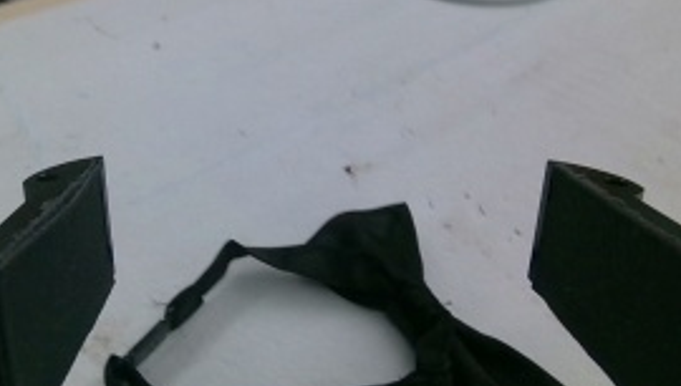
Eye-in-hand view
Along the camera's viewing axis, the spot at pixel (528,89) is 30.1 cm out.
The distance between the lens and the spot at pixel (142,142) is 26.0 cm.
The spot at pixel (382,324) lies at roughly 20.1 cm from the camera.
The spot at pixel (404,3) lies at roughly 36.3 cm from the camera.
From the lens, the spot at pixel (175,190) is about 23.9 cm away.
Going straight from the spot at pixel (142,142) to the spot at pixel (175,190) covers 3.9 cm.
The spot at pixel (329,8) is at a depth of 35.6 cm.
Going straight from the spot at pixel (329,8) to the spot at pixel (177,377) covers 25.7 cm.
